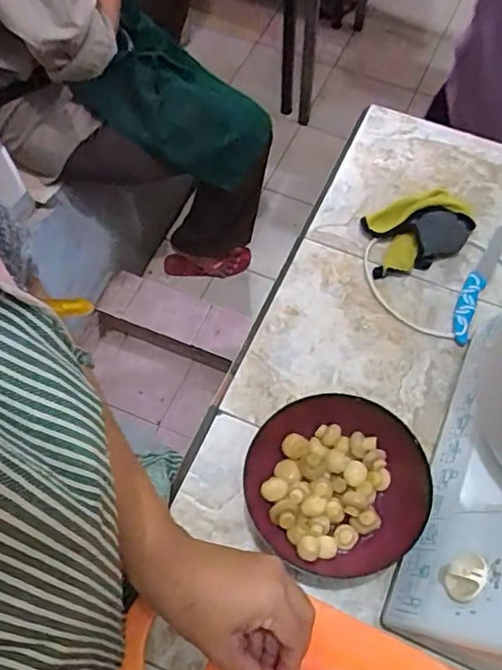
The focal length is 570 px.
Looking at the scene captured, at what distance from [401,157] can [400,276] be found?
19.4 cm

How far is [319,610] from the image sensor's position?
16.92 inches

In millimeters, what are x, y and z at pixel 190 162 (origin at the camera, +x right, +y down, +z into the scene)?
(-123, -353, 1241)

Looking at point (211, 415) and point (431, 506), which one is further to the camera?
point (211, 415)

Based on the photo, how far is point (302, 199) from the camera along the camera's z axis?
71.55 inches

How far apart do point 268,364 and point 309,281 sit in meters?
0.12

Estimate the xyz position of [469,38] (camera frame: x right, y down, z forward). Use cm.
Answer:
(43.6, -58.1, 119.4)

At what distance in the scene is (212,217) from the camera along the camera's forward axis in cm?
152.8

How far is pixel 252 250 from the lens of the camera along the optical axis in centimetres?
169.5

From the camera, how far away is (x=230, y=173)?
1.31 metres

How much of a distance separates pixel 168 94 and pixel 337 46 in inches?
42.99

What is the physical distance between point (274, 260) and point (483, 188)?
0.97 metres

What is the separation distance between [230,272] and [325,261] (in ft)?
3.31

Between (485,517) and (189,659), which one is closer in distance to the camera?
(485,517)

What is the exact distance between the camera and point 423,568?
477 mm

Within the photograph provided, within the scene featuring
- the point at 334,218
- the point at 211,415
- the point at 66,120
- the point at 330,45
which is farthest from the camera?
the point at 330,45

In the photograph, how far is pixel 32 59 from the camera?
0.96 metres

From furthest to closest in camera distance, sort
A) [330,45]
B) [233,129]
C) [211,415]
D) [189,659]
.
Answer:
[330,45], [233,129], [211,415], [189,659]

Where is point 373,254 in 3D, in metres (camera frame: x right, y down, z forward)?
(0.150, -0.095, 0.708)

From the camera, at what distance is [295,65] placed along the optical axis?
2003 millimetres

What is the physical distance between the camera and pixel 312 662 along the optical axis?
16.25 inches

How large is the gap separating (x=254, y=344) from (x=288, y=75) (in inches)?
64.60

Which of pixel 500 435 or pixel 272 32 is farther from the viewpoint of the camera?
pixel 272 32
